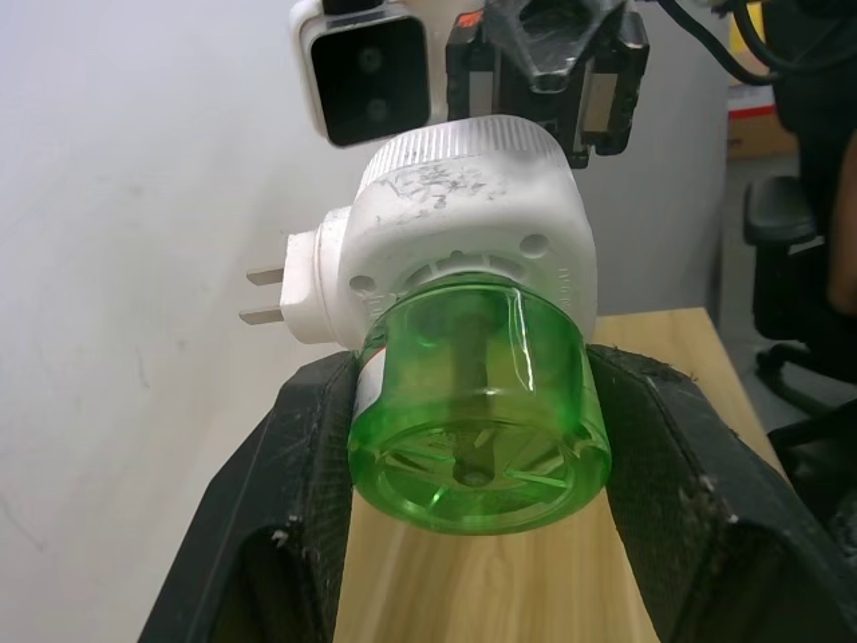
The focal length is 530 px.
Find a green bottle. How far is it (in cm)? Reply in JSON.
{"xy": [477, 438], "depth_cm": 7.6}
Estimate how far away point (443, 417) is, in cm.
7.3
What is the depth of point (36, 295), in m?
0.258
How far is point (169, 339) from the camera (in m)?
0.332
